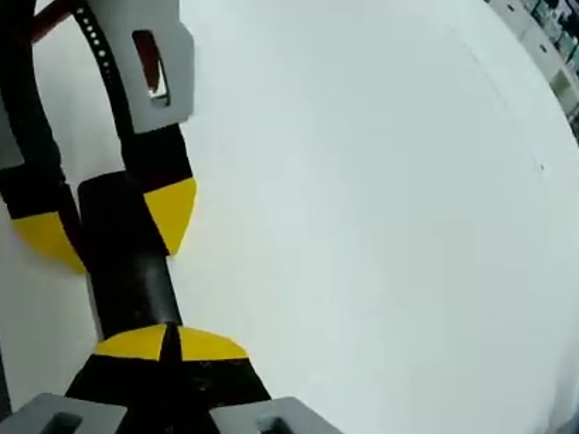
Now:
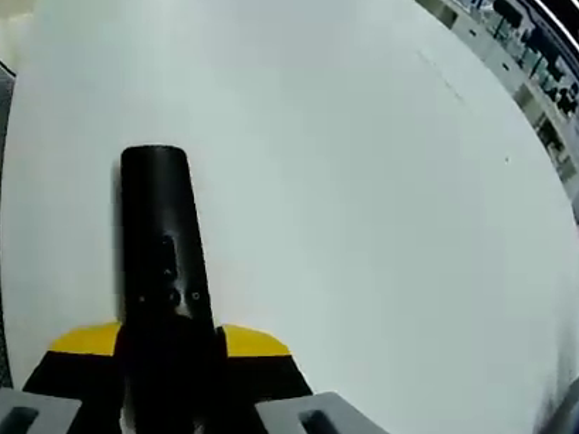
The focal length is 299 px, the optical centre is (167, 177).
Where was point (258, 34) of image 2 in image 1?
[281, 13]
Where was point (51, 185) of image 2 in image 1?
hidden
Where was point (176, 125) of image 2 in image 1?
hidden
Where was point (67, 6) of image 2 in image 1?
out of view
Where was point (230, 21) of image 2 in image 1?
out of view
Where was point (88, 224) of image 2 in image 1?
hidden
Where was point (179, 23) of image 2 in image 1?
[192, 2]
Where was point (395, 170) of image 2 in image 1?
[422, 184]
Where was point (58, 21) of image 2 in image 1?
hidden
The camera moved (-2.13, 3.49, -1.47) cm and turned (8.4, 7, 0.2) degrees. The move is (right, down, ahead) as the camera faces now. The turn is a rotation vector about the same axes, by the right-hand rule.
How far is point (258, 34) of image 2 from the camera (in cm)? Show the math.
In image 1: (281, 13)
Lens distortion: too large to triangulate
Depth by eye ≈ 28.6 cm
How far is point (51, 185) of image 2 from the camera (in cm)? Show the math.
In image 1: hidden, so can't triangulate
Depth by eye ≈ 17.3 cm
